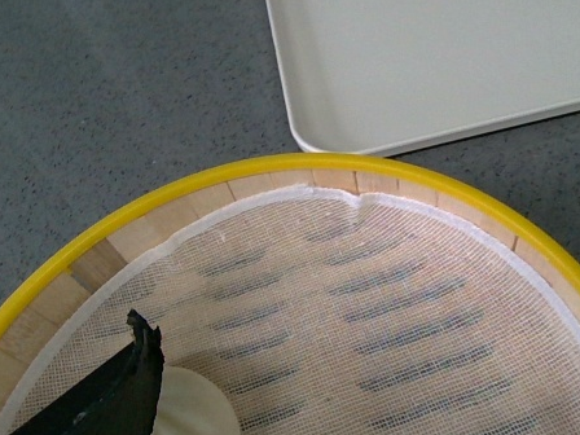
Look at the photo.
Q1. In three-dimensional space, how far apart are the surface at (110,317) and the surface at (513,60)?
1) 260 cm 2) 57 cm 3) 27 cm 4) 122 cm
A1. 3

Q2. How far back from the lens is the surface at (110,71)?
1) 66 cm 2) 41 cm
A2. 2

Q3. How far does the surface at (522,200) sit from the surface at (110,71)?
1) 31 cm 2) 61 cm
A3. 1

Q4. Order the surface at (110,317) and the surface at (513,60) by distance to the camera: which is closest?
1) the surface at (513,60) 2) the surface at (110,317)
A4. 2

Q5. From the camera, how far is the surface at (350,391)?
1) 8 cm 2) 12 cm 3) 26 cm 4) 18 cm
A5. 4

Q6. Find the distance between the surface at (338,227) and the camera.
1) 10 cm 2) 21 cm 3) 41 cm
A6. 2

